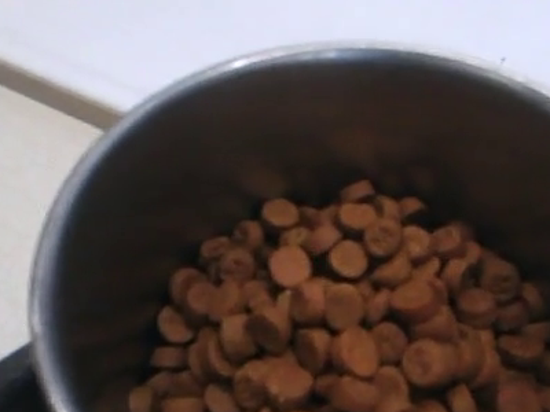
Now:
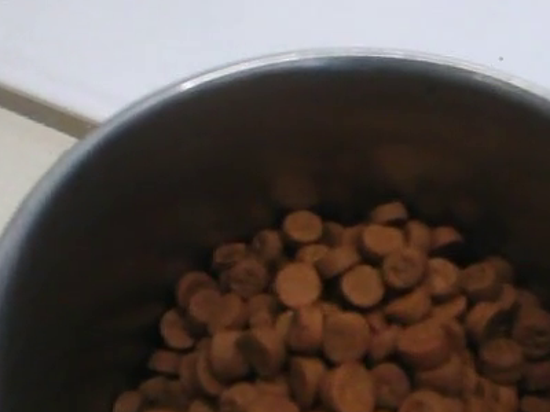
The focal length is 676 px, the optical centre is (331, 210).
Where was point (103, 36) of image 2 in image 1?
[109, 20]
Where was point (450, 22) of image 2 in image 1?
[453, 22]
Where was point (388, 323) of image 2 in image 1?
moved
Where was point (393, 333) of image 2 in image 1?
moved
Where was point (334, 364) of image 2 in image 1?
moved
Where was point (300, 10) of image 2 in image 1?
[305, 3]
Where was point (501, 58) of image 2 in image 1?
[502, 58]
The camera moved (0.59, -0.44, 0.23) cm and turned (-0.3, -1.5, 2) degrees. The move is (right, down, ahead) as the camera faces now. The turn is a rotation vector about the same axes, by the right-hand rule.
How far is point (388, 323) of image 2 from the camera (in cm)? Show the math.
Match in image 1: it moved, so can't triangulate
Estimated depth ≈ 11.0 cm
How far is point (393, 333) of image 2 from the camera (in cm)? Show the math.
Match in image 1: it moved, so can't triangulate
Estimated depth ≈ 10.5 cm
